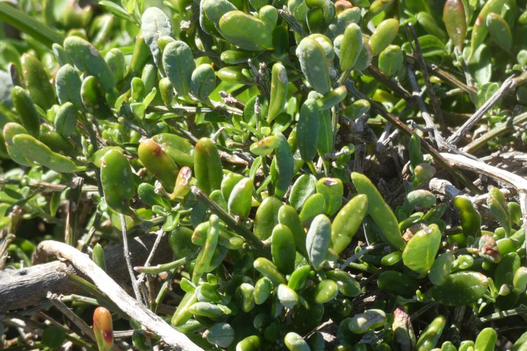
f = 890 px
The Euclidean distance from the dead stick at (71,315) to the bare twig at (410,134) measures 133 mm.
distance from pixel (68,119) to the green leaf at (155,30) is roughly 42 mm
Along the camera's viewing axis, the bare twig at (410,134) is 308 mm out.
